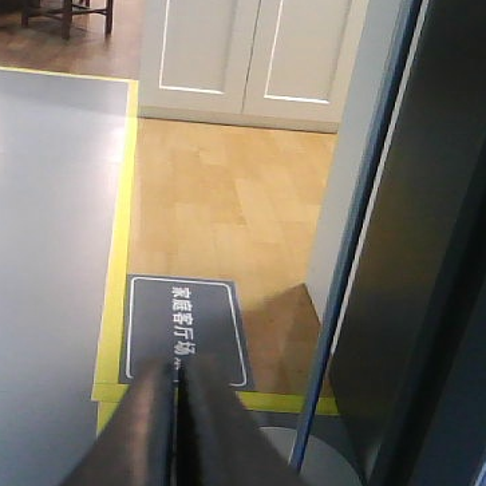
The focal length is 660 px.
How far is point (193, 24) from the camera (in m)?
2.98
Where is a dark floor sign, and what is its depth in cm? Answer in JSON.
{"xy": [181, 319], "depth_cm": 169.3}
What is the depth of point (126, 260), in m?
1.92
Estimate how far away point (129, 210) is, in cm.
219.3
